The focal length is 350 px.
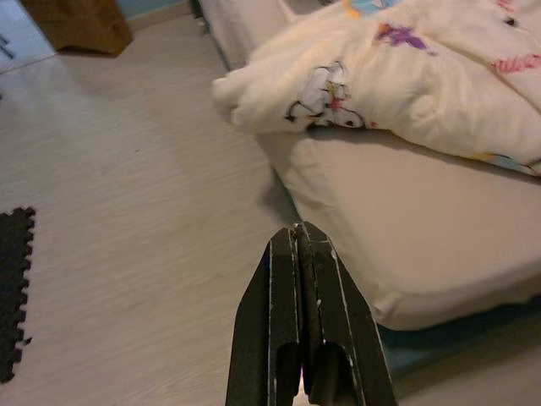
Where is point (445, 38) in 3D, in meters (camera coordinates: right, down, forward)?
(0.278, -0.268, 0.560)

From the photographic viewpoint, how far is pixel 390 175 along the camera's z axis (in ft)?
1.784

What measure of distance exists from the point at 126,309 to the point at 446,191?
806 mm

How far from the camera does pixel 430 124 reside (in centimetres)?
51.2

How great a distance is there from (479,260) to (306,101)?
0.338m

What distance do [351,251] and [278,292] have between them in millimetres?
458

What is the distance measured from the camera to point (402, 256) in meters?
0.472

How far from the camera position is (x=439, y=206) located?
498 millimetres

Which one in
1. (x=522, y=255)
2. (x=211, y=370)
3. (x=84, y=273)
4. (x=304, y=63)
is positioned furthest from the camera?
(x=84, y=273)

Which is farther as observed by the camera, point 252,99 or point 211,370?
point 211,370

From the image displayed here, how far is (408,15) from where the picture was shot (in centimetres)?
60.6

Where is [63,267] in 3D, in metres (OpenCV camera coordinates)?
(-0.611, 0.186, 1.007)

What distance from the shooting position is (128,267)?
3.203 feet

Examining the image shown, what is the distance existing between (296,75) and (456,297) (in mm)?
397

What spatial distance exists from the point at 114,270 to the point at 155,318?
20.7 cm

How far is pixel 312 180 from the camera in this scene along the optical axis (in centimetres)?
59.1

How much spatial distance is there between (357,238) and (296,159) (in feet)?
0.679

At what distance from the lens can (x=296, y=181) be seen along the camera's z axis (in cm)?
66.4

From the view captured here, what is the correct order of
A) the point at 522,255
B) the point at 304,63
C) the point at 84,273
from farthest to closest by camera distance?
the point at 84,273, the point at 304,63, the point at 522,255

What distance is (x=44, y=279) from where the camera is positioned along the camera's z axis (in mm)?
991

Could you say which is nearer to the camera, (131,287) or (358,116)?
(358,116)

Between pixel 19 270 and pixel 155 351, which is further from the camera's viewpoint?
pixel 19 270

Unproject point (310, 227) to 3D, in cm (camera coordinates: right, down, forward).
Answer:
(1.0, 0.7, 9.8)
